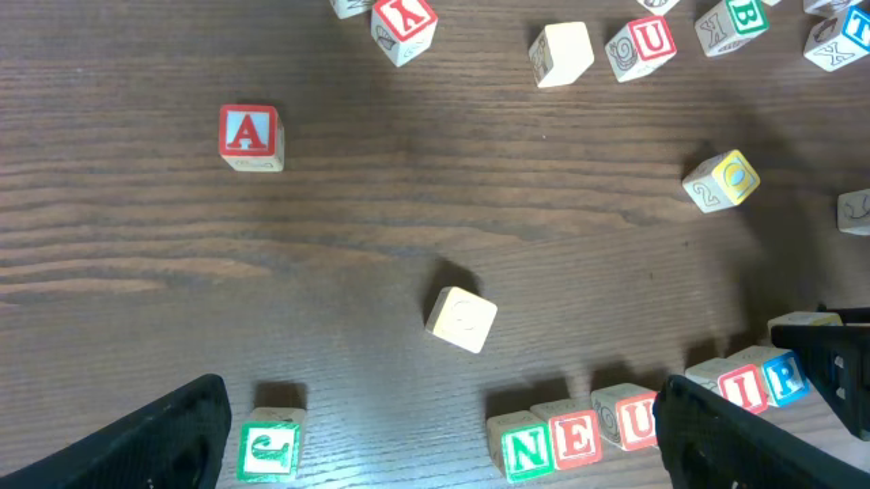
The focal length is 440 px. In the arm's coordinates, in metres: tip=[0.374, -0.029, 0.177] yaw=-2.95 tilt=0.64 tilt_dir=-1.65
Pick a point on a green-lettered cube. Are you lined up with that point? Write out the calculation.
Green-lettered cube: at (273, 429)
Spot straight below the gripper: (378, 343)
Offset right in the image ≈ -0.055 m
Offset up in the image ≈ -0.043 m
Image right, in the arm's axes = (cos(yaw), sin(yaw)) = (cos(-2.95), sin(-2.95)) = (-0.982, -0.190)
Image up, in the arm's axes = (-sin(yaw), cos(yaw)) = (0.190, -0.982)
Move = offset right × image right + offset up × image up = -0.055 × (-0.982, -0.190) + (-0.043) × (0.190, -0.982) = (0.046, 0.053) m
New position = tip + move = (0.374, -0.029) + (0.046, 0.053) = (0.420, 0.024) m
Length of the move = √(0.046² + 0.053²) = 0.070 m
Lined up (within 0.02 m)? 0.070 ≥ 0.02, so no
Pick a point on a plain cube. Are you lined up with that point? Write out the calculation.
Plain cube: at (560, 52)
Spot straight below the gripper: (378, 343)
Offset right in the image ≈ 0.110 m
Offset up in the image ≈ 0.189 m
Image right, in the arm's axes = (cos(yaw), sin(yaw)) = (cos(-2.95), sin(-2.95)) = (-0.982, -0.190)
Image up, in the arm's axes = (-sin(yaw), cos(yaw)) = (0.190, -0.982)
Move = offset right × image right + offset up × image up = 0.110 × (-0.982, -0.190) + 0.189 × (0.190, -0.982) = (-0.072, -0.206) m
New position = tip + move = (0.374, -0.029) + (-0.072, -0.206) = (0.302, -0.235) m
Length of the move = √((-0.072)² + (-0.206)²) = 0.218 m
Lined up (within 0.02 m)? 0.218 ≥ 0.02, so no
